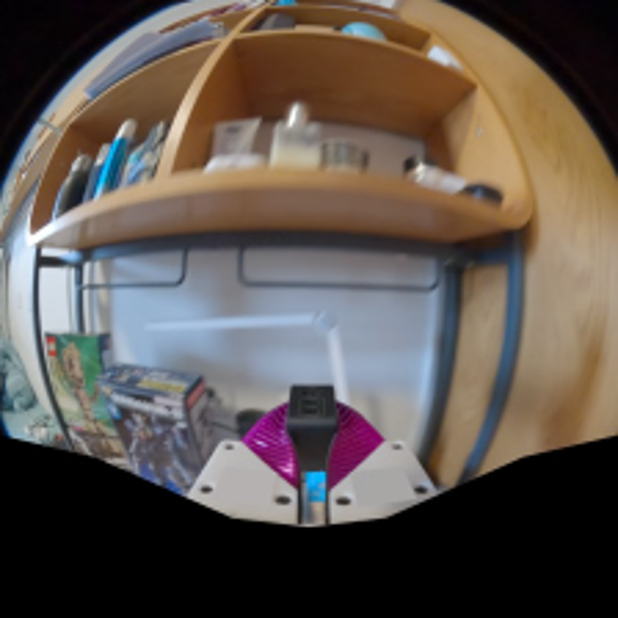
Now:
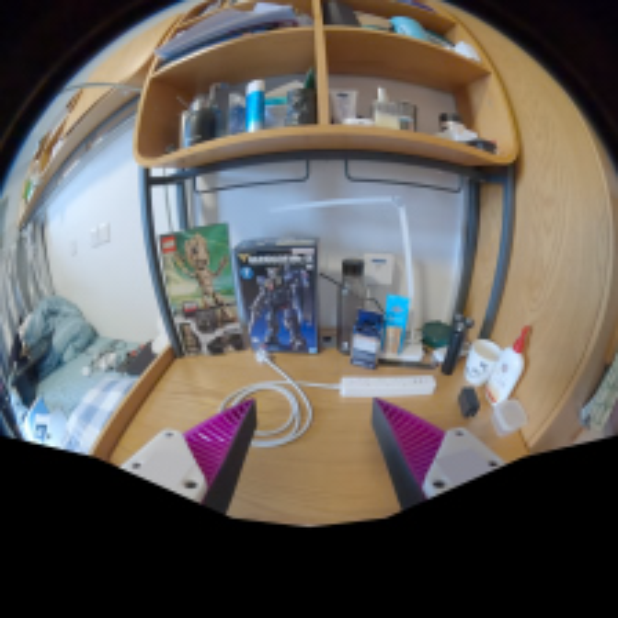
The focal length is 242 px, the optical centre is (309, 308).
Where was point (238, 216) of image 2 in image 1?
[127, 327]
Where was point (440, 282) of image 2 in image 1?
[400, 417]
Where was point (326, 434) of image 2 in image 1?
out of view
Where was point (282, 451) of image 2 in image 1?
out of view
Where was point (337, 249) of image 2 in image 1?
[248, 383]
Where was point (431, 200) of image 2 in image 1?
[389, 304]
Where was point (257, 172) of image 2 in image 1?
[151, 265]
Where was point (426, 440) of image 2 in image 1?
on the gripper
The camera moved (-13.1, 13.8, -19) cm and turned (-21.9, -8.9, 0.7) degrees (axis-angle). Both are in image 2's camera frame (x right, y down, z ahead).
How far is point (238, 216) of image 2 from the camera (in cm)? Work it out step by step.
Match in image 1: (127, 327)
Lens distortion: too large to triangulate
Depth ≈ 67.2 cm
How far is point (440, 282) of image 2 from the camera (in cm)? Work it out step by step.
Match in image 1: (400, 417)
Lens distortion: too large to triangulate
Depth ≈ 70.0 cm
